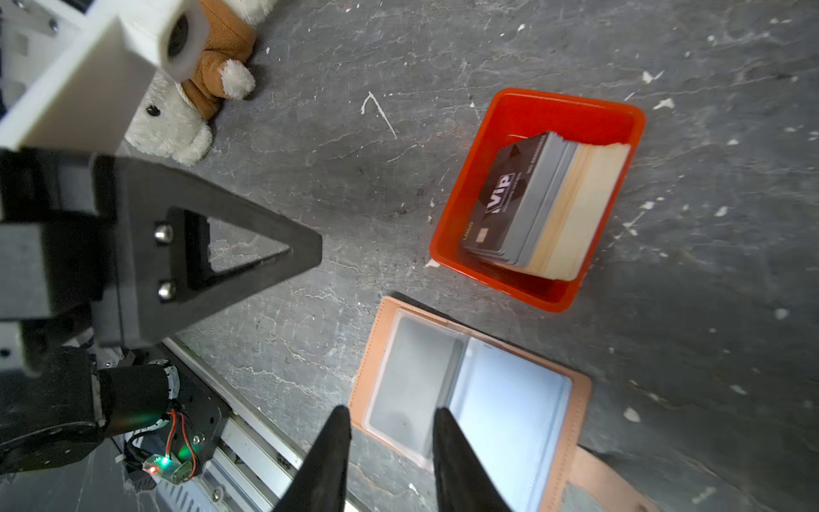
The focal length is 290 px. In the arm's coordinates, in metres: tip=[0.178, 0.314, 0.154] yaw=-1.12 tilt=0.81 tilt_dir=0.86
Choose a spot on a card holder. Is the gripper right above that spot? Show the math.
Card holder: pixel (580, 399)
Going straight down, the gripper lands at: (459, 373)
Error right in the picture ~ 0.077 m
Error up in the picture ~ -0.013 m
Picture right, in the arm's axes = (cos(yaw), sin(yaw)) = (cos(-1.12), sin(-1.12)) = (0.436, -0.900)
Picture up, in the arm's axes = (-sin(yaw), cos(yaw)) = (0.900, 0.436)
Move = error right * picture right + error up * picture up = 0.077 * (0.436, -0.900) + (-0.013) * (0.900, 0.436) = (0.022, -0.075) m
New position = tip + move = (0.178, 0.314) + (0.022, -0.075) = (0.200, 0.239) m
Distance to move = sqrt(0.022**2 + (-0.075)**2) = 0.078 m
Lined up (within 0.02 m)? 0.078 >= 0.02, so no
